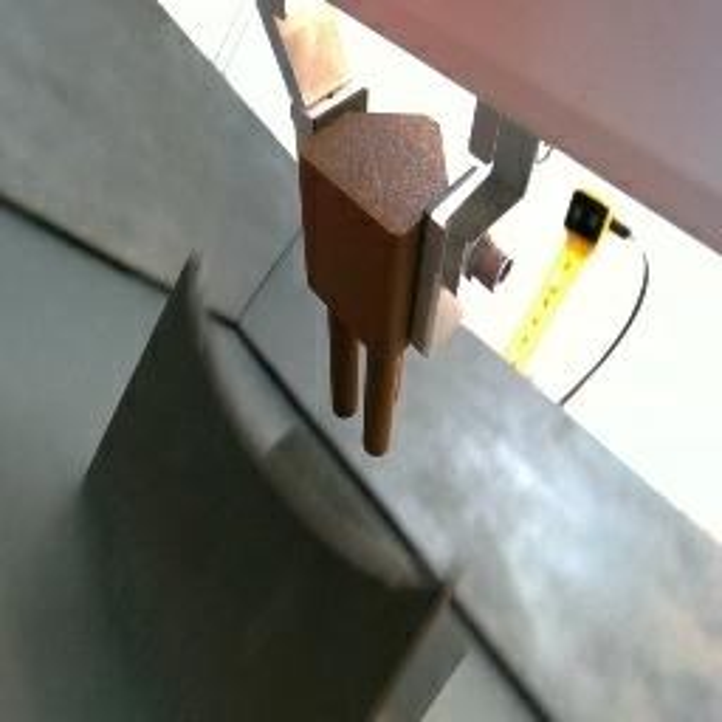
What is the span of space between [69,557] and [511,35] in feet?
0.505

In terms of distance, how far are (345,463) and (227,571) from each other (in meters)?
0.248

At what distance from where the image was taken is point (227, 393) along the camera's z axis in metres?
0.137

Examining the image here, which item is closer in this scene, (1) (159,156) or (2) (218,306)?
(1) (159,156)

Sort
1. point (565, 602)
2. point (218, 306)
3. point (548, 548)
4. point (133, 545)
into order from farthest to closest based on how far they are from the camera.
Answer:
point (218, 306), point (548, 548), point (565, 602), point (133, 545)

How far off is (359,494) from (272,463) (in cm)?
24.3

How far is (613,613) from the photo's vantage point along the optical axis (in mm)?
305

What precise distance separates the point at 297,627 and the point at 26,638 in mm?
67

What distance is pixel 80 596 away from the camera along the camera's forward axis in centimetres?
12.7

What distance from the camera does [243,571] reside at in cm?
12.0

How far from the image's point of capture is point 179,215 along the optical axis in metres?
0.403

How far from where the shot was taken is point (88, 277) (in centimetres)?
30.4

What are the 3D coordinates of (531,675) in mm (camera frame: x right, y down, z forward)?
(115, 149, 280)

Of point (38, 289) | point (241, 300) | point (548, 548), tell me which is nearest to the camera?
point (38, 289)

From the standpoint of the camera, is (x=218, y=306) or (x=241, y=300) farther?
(x=241, y=300)

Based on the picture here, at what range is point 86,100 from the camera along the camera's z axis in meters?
0.337

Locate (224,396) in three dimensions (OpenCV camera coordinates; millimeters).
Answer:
(-39, 7, 135)

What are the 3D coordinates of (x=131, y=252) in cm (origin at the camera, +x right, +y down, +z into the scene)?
(-18.0, -6.8, 35.8)

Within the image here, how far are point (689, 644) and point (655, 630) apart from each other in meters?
0.021

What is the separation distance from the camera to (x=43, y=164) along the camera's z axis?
1.002 ft

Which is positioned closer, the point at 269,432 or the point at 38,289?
the point at 38,289

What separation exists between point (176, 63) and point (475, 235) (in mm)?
420

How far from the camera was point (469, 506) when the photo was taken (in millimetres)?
348
